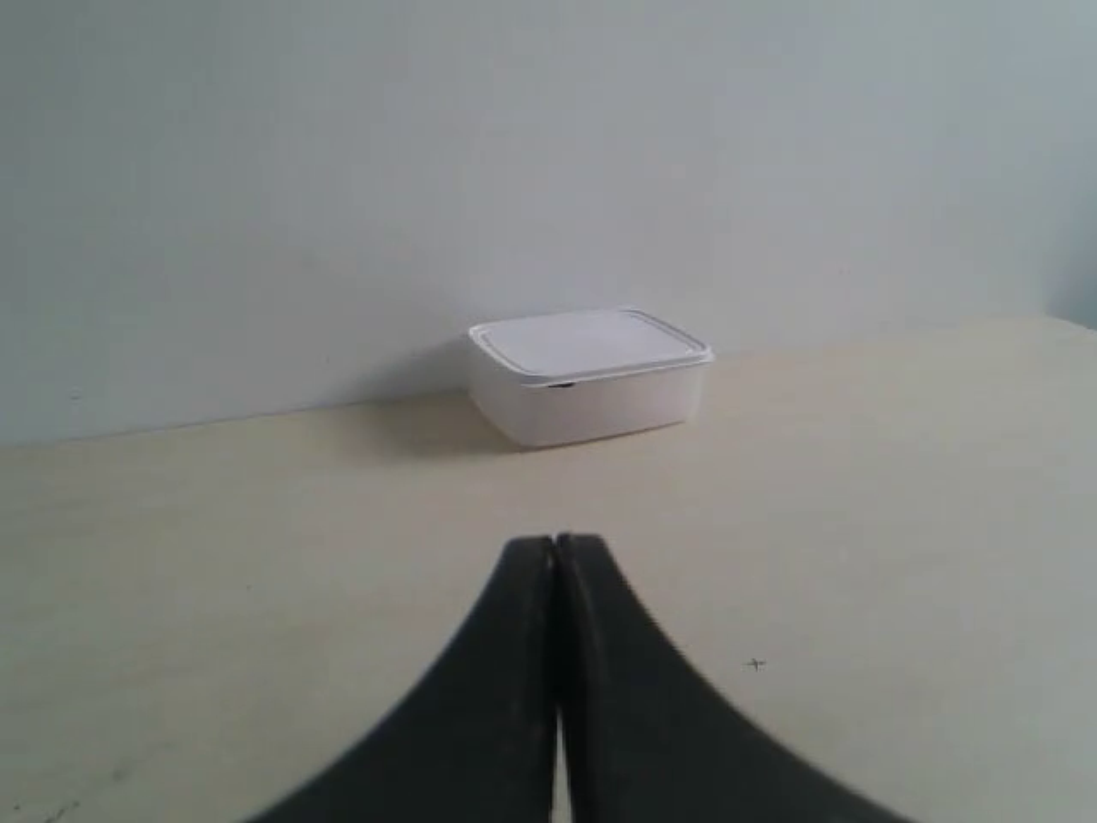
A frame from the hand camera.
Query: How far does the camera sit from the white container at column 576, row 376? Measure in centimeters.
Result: 62.9 cm
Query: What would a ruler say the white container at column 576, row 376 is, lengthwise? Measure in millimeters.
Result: 200 mm
